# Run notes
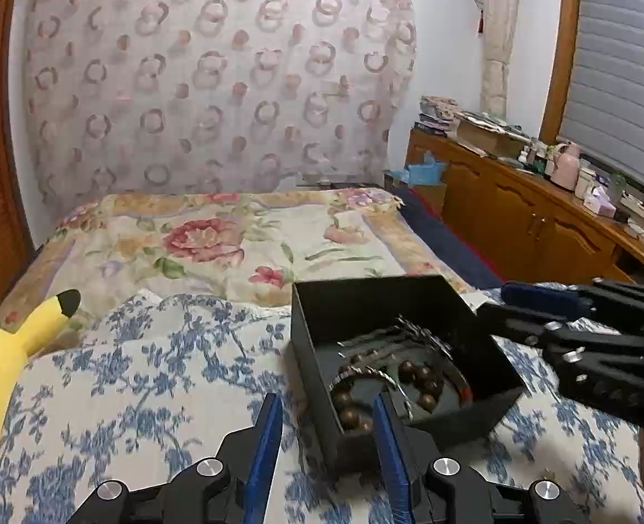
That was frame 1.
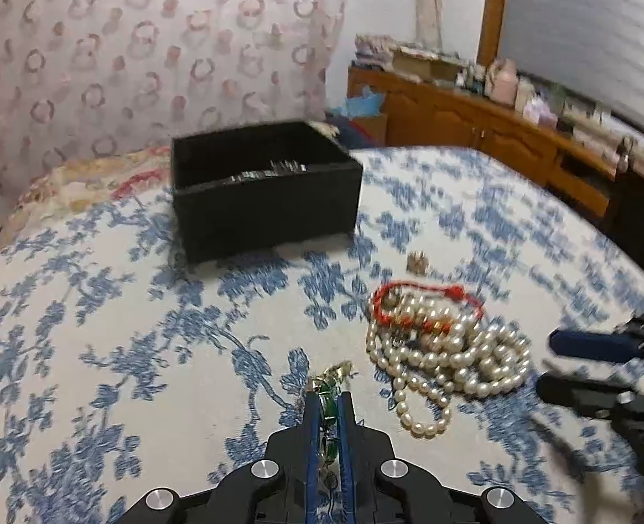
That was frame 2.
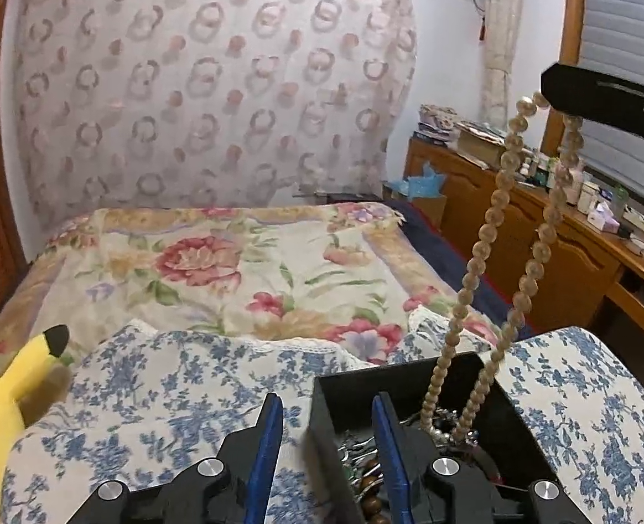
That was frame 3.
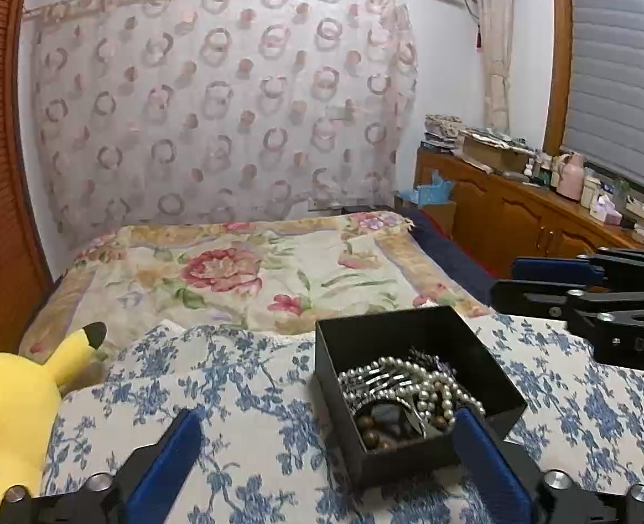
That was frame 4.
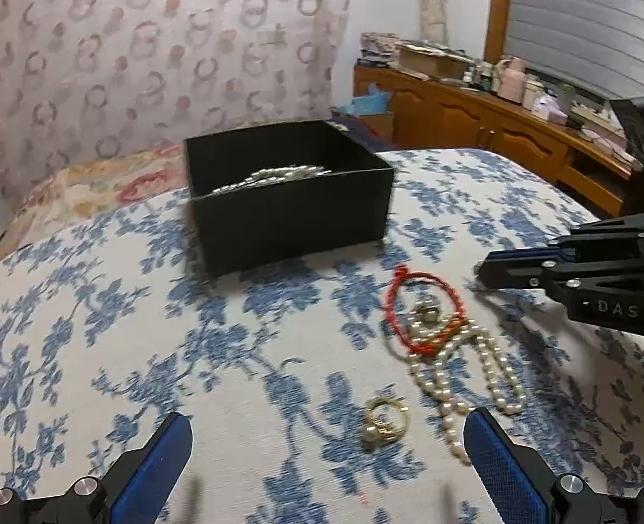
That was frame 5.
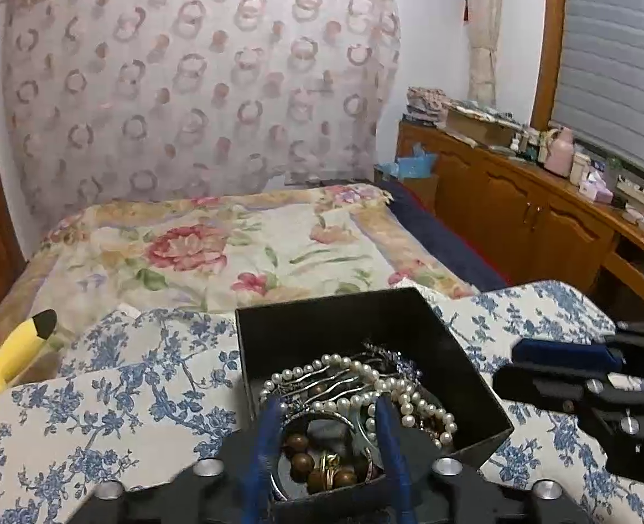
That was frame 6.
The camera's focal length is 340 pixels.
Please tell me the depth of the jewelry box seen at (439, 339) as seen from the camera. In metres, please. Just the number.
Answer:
0.21
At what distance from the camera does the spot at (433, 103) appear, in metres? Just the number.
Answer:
1.87
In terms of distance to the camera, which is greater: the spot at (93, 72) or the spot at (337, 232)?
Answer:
spot at (93, 72)
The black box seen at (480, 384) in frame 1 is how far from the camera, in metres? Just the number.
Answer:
0.22
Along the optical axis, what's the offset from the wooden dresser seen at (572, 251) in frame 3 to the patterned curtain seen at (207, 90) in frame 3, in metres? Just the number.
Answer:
0.47
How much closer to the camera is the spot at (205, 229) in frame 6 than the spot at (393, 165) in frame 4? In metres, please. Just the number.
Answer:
1.09
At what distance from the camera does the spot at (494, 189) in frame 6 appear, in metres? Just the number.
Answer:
1.47
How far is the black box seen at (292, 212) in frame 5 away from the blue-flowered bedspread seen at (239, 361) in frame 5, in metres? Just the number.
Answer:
0.09
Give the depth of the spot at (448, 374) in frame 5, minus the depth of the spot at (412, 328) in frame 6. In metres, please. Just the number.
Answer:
-0.08
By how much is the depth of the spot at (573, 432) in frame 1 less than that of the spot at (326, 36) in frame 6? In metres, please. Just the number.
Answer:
1.45
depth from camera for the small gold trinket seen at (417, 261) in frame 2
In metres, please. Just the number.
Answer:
0.23
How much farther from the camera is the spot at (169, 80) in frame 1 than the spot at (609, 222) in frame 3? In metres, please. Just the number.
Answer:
0.48
